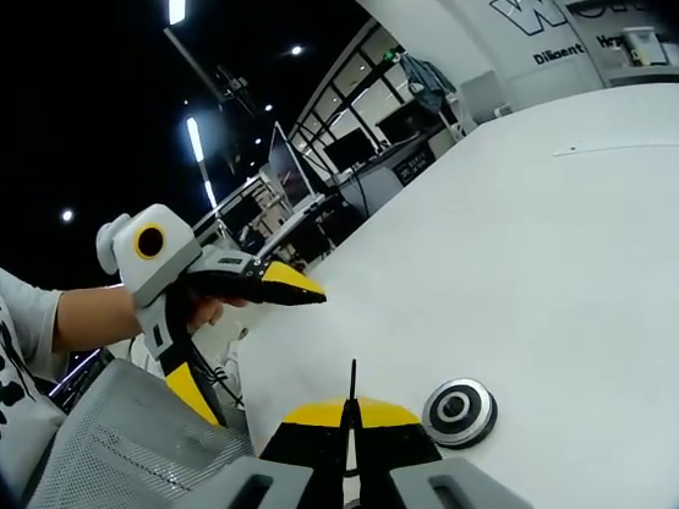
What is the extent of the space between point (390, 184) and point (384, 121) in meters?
1.52

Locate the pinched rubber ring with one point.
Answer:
(352, 377)

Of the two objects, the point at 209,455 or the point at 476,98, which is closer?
the point at 209,455

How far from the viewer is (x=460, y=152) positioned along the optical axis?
0.67 metres

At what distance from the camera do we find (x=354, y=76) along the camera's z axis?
10.848 ft

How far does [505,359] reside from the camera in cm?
13.2

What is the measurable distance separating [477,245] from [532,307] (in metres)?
0.12

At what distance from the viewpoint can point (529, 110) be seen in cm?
61.8

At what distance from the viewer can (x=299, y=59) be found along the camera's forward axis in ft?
9.78

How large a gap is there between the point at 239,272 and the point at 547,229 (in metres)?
0.28

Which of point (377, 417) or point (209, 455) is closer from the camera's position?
point (377, 417)

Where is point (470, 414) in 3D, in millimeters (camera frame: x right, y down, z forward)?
(69, 82, 104)

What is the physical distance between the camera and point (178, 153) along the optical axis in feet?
10.18

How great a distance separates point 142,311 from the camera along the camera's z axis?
170 mm

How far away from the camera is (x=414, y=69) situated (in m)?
1.80

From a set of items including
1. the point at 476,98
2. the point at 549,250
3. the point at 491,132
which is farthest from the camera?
the point at 476,98

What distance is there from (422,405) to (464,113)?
2518 millimetres

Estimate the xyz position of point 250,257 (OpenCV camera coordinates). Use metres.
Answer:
(-0.072, 0.002, 0.200)
